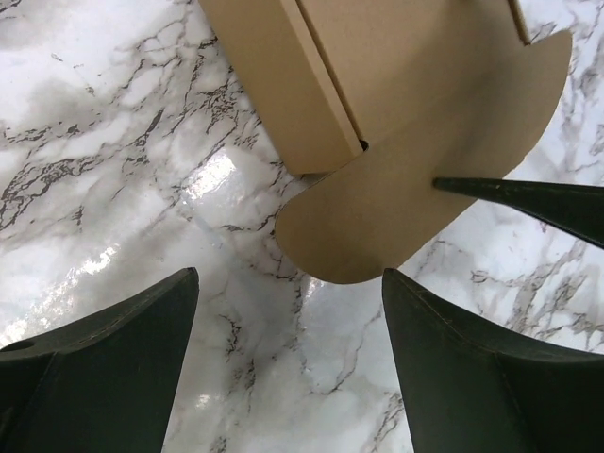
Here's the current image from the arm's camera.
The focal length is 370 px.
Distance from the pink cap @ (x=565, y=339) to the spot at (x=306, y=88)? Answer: There isn't a pink cap in this view.
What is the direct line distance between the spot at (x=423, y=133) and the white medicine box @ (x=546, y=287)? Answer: This image doesn't seem to have a white medicine box in it.
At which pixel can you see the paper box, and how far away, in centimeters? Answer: (x=396, y=85), 13.5 cm
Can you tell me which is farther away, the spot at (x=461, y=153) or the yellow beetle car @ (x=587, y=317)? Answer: No yellow beetle car in view, so I can't say.
